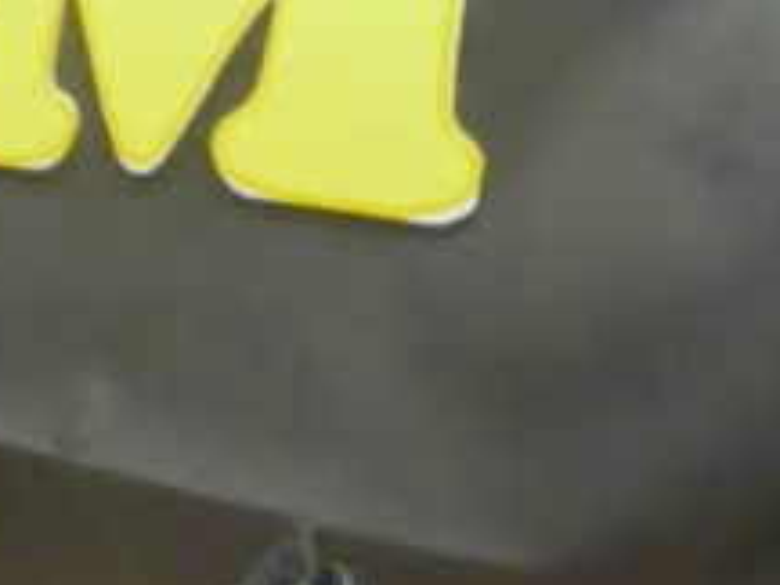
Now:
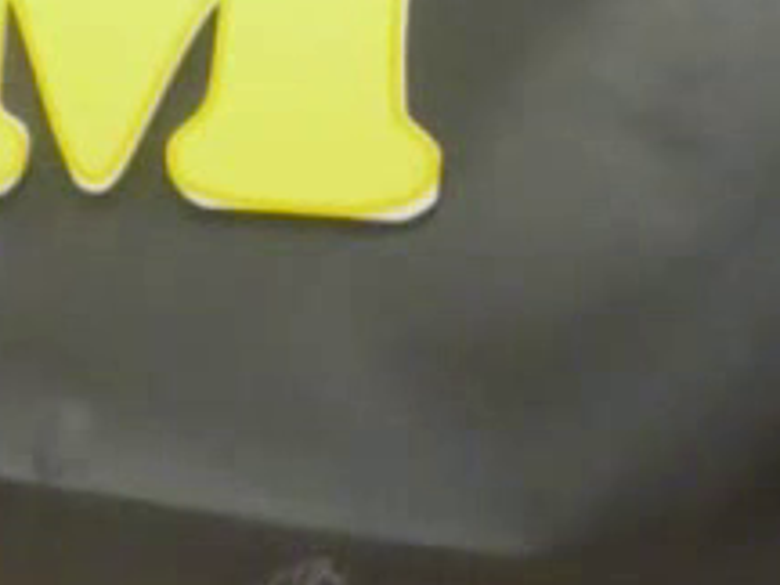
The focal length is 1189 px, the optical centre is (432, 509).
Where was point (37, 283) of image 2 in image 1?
[75, 260]
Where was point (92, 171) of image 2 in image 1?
[137, 153]
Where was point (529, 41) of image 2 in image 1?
[582, 53]
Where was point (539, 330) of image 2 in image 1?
[567, 345]
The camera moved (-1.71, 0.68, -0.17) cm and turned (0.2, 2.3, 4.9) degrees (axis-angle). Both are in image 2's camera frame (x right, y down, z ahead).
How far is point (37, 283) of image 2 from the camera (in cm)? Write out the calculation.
In image 1: (75, 260)
Lens distortion: too large to triangulate
Estimated depth: about 61.8 cm
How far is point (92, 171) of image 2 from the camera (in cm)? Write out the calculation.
In image 1: (137, 153)
Lens distortion: too large to triangulate
Estimated depth: about 60.2 cm
